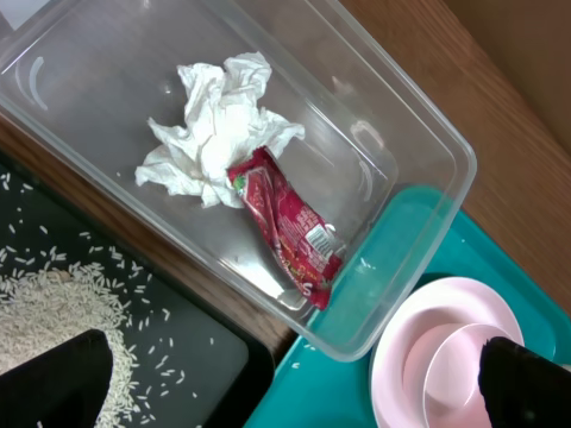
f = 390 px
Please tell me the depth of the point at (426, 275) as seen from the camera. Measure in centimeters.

38.6

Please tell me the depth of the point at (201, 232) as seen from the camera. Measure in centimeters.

31.6

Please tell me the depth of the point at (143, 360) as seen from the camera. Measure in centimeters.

29.7

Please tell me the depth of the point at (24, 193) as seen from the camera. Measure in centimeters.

27.9

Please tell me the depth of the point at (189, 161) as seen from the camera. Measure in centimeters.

27.9

